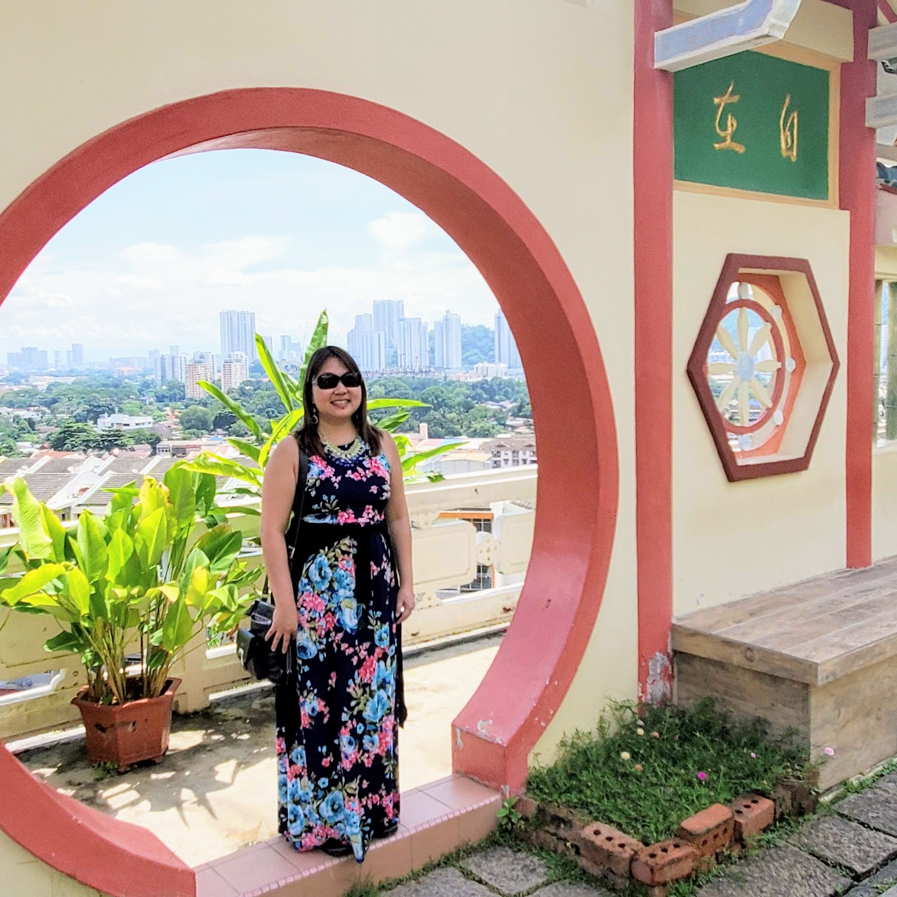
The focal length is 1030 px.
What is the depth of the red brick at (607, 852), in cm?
344.9
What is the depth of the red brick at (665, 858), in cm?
335.2
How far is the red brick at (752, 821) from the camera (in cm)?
373.6
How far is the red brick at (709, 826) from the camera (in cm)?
355.3
